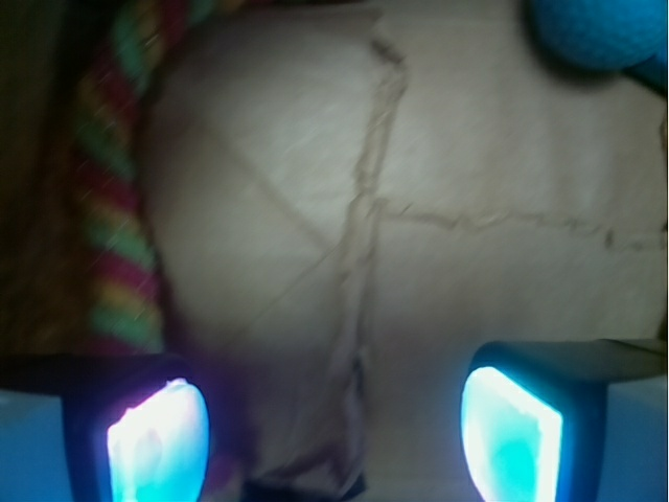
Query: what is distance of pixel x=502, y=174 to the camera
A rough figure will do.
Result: 101 mm.
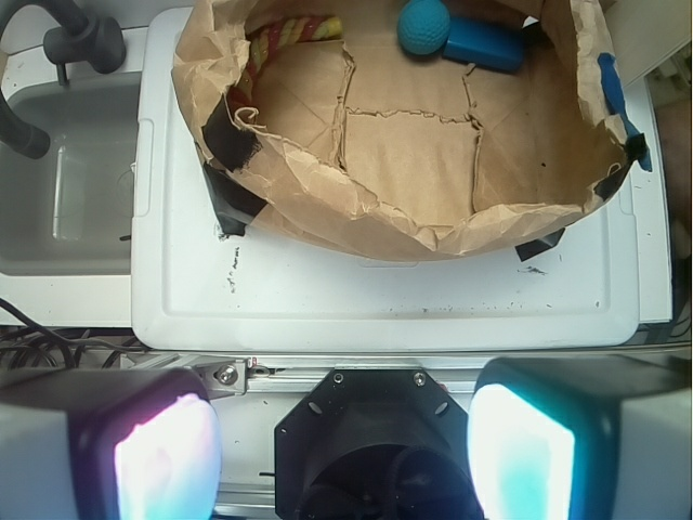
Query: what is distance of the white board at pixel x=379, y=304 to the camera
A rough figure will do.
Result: 273 mm.
